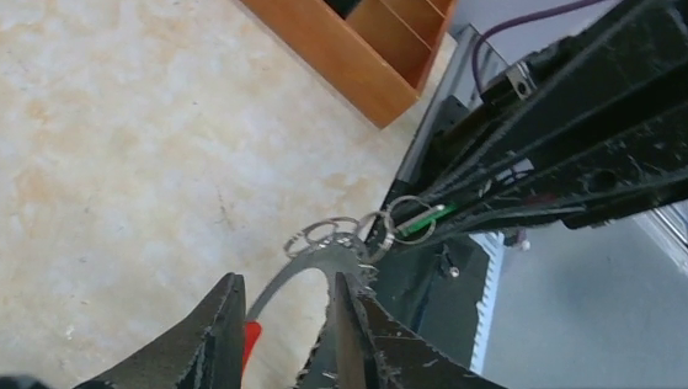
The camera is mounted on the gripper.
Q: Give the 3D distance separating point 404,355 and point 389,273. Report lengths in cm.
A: Somewhere around 30.7 cm.
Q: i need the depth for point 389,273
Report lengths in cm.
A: It's about 39.5 cm away.
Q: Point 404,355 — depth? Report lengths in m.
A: That's 0.091 m.
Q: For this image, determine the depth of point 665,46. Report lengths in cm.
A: About 16.5 cm.
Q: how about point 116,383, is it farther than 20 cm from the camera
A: No
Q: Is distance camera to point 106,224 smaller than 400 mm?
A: Yes
